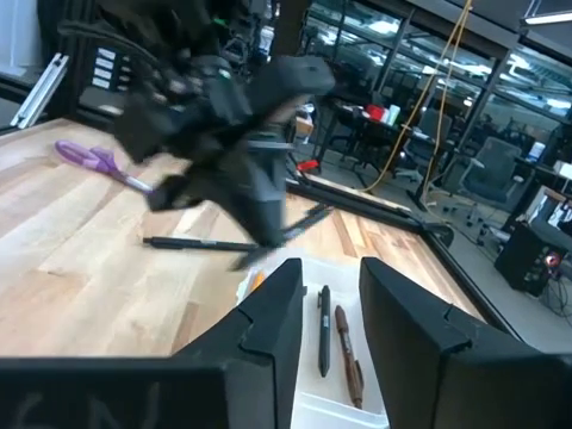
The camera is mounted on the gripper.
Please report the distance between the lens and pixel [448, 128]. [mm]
About 4302 millimeters.
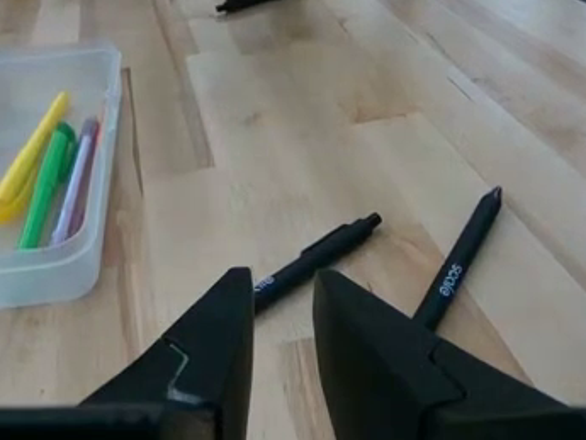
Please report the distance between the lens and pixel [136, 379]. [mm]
About 63 millimeters.
